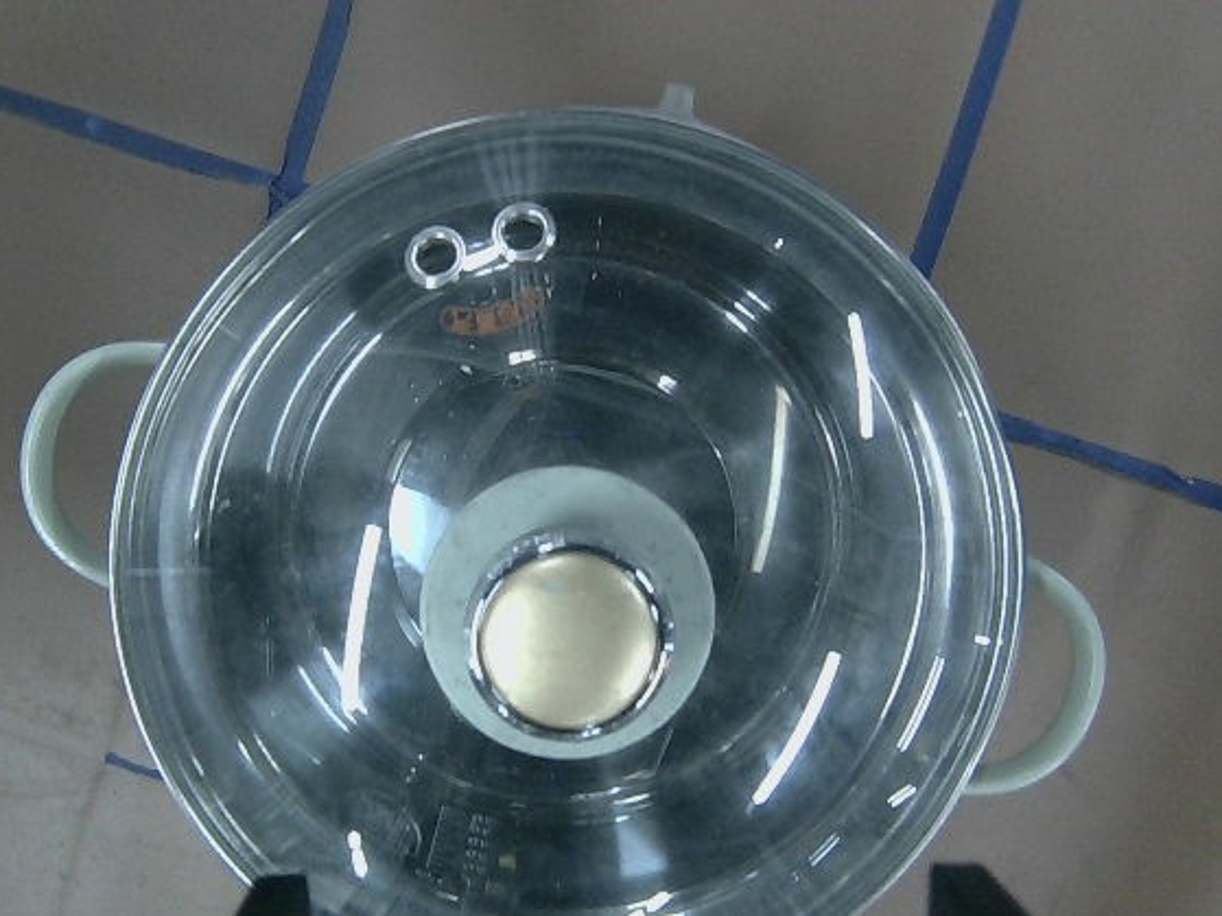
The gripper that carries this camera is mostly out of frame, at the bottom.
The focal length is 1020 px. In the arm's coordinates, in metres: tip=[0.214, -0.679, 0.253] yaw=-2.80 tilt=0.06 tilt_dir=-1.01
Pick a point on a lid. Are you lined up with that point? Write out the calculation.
Lid: at (565, 536)
Where the gripper would land: (578, 633)
Offset right in the picture ≈ -0.006 m
Offset up in the picture ≈ 0.053 m
Picture right, in the arm's axes = (cos(yaw), sin(yaw)) = (cos(-2.80), sin(-2.80)) = (-0.942, -0.335)
Picture up, in the arm's axes = (-sin(yaw), cos(yaw)) = (0.335, -0.942)
Move = offset right * picture right + offset up * picture up = -0.006 * (-0.942, -0.335) + 0.053 * (0.335, -0.942) = (0.023, -0.048) m
Goal = tip + move = (0.214, -0.679) + (0.023, -0.048) = (0.237, -0.727) m
Distance to move = sqrt(0.023^2 + (-0.048)^2) = 0.053 m
Lined up (within 0.02 m)? 0.053 >= 0.02, so no
